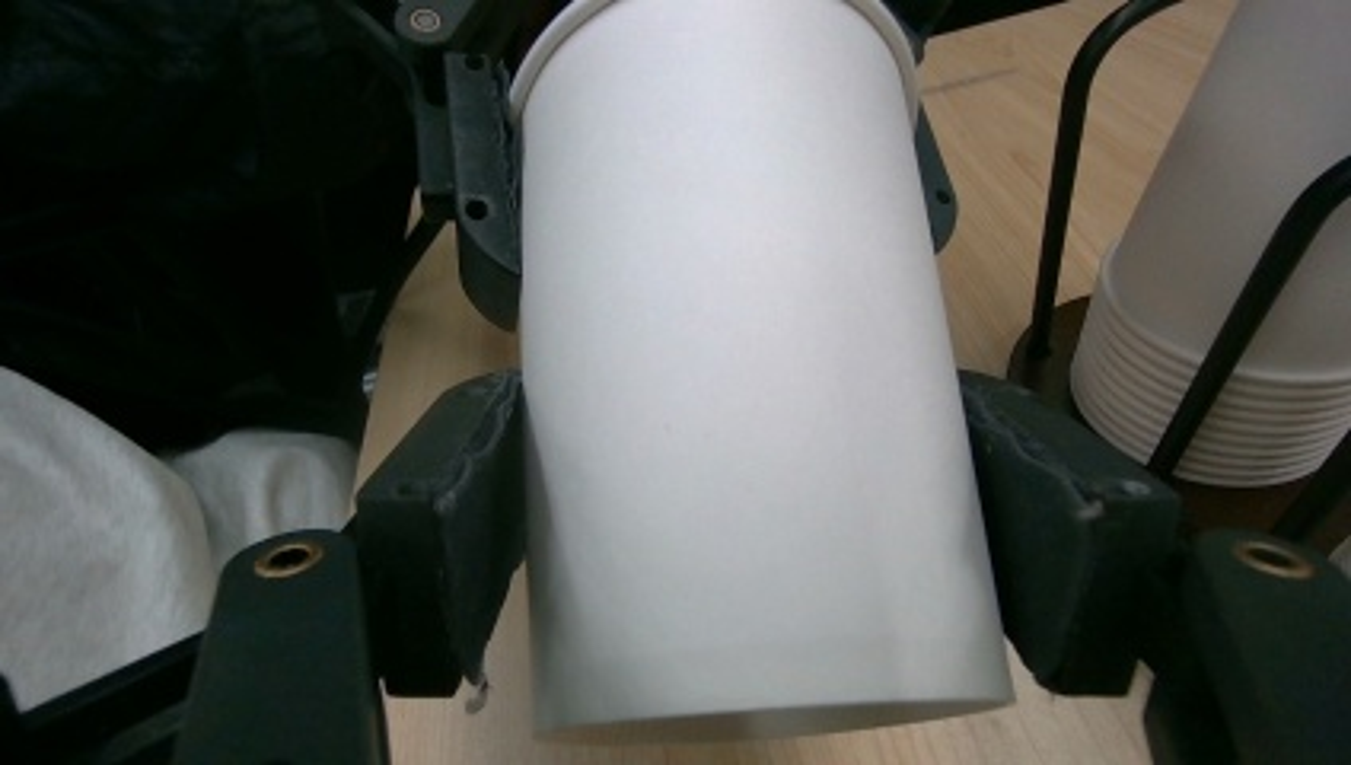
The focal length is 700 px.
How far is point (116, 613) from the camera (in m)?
0.22
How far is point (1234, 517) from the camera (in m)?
0.20
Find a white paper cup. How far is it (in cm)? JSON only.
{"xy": [763, 591], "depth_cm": 6.4}
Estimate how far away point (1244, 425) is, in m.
0.19
